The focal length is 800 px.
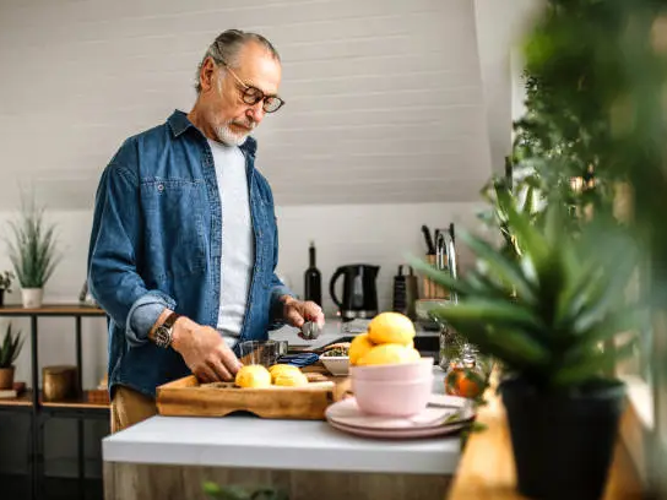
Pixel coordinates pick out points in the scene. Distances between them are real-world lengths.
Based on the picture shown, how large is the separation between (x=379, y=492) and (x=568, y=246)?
1.94 feet

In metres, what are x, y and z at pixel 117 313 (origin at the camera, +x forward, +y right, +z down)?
(2.00, -0.54, 0.16)

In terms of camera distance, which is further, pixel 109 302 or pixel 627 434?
pixel 109 302

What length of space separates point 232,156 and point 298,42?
5.59 feet

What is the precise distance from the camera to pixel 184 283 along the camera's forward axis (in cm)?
218

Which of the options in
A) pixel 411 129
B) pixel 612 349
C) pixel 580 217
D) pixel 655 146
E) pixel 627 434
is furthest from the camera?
pixel 411 129

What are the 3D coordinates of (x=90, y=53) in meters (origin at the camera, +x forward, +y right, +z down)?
(4.17, -1.27, -1.02)

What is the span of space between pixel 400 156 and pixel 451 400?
3.04 m

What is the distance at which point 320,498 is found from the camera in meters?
1.28

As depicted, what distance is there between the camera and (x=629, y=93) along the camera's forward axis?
19.2 inches

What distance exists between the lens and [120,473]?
53.6 inches

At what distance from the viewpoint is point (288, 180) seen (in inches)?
183

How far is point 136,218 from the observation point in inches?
83.6

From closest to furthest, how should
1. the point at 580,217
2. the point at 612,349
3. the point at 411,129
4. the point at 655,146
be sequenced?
the point at 655,146
the point at 612,349
the point at 580,217
the point at 411,129

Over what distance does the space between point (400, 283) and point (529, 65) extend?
3.90m

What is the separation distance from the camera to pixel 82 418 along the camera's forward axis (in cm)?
451

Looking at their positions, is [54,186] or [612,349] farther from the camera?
[54,186]

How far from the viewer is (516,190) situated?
188 centimetres

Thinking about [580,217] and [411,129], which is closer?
[580,217]

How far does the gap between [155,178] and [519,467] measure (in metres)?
1.48

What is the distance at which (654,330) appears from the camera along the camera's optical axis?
67cm

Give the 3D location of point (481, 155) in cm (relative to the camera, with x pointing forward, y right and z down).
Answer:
(434, 81, -52)

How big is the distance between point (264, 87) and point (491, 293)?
1.51 m
